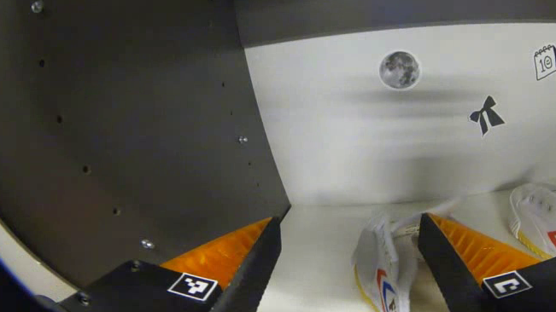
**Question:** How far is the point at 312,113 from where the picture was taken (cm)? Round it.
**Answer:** 29 cm

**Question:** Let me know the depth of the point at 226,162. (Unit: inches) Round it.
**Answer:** 10 in

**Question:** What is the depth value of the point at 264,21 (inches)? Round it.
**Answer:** 9 in

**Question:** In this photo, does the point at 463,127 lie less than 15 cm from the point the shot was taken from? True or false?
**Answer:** false

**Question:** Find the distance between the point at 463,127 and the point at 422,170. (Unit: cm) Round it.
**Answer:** 8 cm

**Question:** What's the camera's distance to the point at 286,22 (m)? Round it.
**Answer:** 0.23 m

